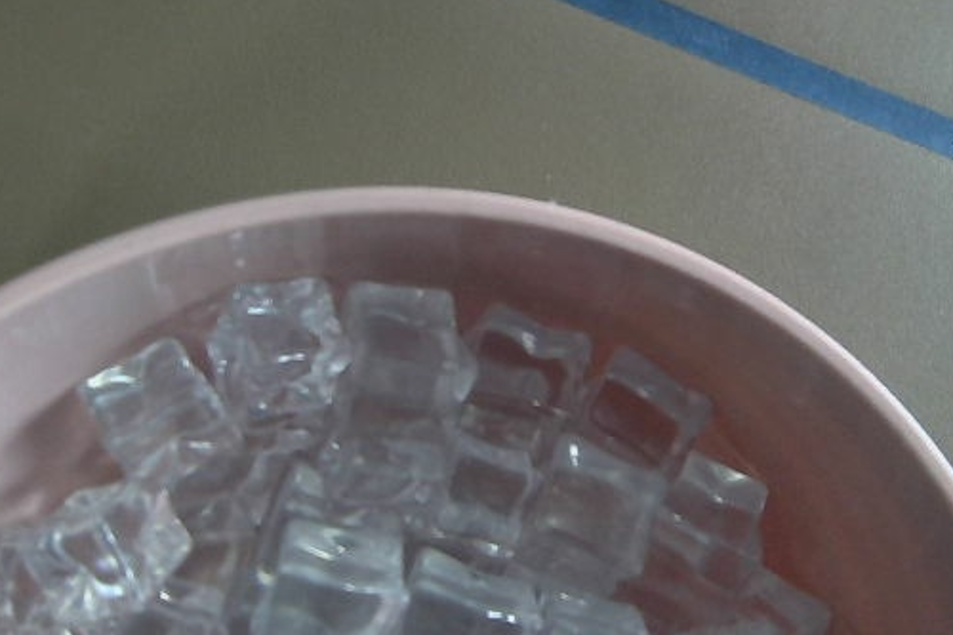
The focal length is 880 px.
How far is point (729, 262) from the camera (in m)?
0.228
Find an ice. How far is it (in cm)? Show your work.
Location: (584, 538)
Opposite edges: (568, 585), (613, 456)
Span in the image = √((613 - 568)² + (585 - 456)²) = 137 px
Real span ≈ 2.6 cm
Distance = focal length × real span / span in the image = 880 × 2.6 / 137 = 16.7 cm
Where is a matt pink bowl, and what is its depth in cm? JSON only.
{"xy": [871, 525], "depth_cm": 15.6}
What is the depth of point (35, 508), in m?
0.163
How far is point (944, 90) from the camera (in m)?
0.237
